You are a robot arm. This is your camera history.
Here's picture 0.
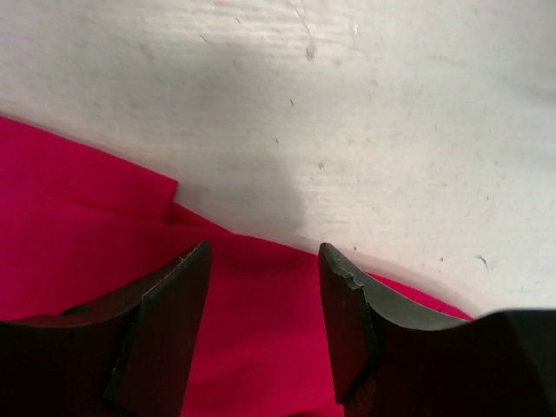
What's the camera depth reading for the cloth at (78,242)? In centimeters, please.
Its depth is about 14.5 centimetres.

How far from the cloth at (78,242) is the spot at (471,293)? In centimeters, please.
Roughly 21.4 centimetres.

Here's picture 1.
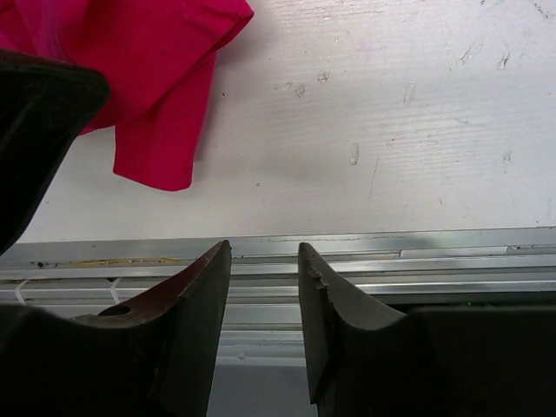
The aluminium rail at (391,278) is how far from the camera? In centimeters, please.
It's 26.2 centimetres away.

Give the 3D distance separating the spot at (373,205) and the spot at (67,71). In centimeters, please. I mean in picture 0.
14.3 centimetres or so.

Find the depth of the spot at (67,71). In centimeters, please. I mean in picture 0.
Looks like 12.8 centimetres.

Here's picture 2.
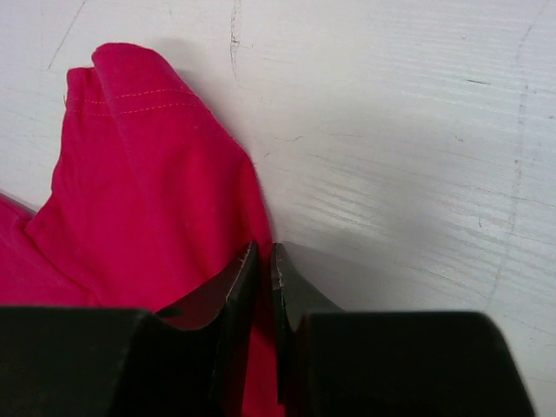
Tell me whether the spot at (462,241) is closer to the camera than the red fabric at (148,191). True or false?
True

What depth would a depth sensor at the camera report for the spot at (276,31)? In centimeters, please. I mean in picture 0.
That's 13.4 centimetres.

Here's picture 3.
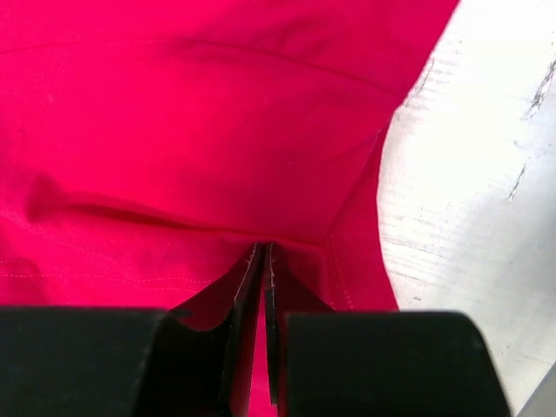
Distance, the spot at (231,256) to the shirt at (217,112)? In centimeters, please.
It comes to 6.1 centimetres.

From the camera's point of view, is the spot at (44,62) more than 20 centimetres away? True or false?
False

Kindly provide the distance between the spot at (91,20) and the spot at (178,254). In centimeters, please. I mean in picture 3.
The distance is about 9.7 centimetres.

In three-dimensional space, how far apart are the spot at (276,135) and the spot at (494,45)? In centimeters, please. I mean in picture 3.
About 7.9 centimetres.

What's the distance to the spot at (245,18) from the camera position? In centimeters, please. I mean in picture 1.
Estimated at 14.7 centimetres.

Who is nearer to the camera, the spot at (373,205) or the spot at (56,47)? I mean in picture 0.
The spot at (56,47) is closer to the camera.

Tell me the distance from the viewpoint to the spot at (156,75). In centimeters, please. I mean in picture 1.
Roughly 16.1 centimetres.

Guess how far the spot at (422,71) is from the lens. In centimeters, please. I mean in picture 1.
That's 19.4 centimetres.

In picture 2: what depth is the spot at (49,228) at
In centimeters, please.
Close to 19.3 centimetres.

